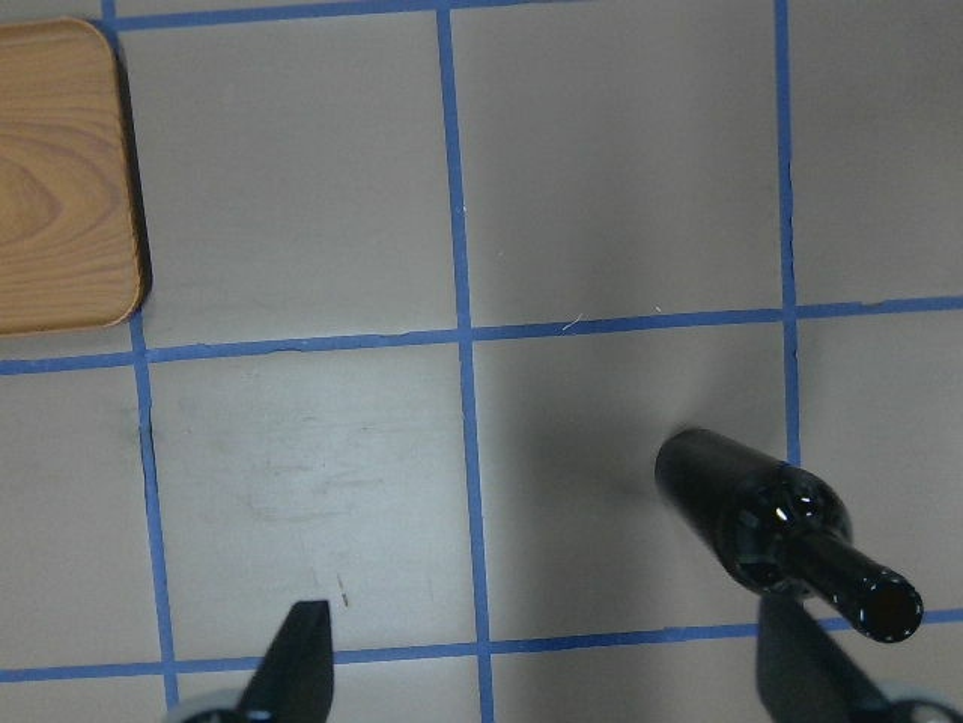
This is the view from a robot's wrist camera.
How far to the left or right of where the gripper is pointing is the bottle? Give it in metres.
0.132 m right, approximately.
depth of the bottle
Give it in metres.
0.350 m, roughly.
